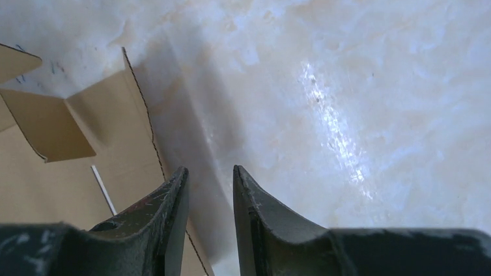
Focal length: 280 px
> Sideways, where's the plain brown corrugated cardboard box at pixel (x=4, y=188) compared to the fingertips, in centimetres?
left: 19.3cm
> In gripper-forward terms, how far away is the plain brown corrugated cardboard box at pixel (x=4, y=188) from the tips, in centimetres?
4.6cm
